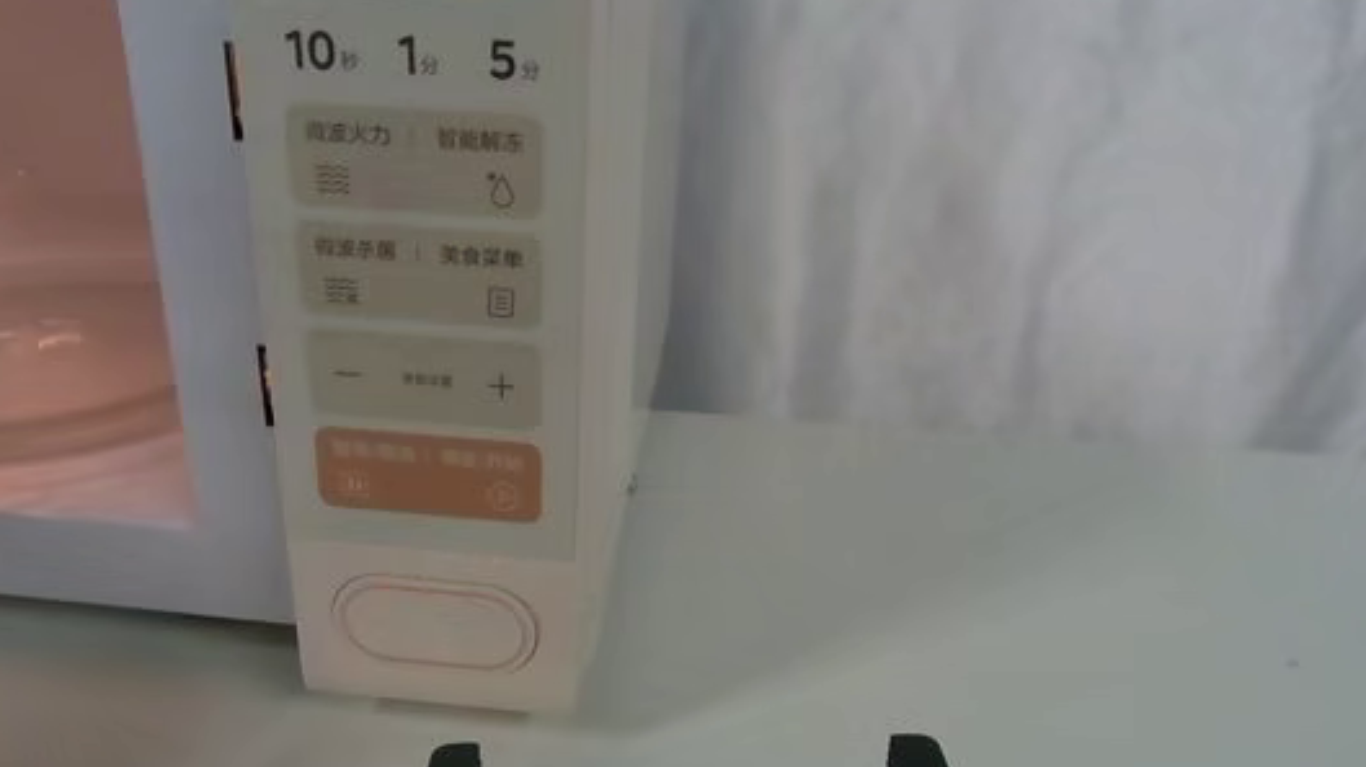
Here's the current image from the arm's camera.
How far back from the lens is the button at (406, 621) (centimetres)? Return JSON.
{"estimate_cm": 27.9}
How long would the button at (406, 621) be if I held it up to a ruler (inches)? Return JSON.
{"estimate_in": 2.2}
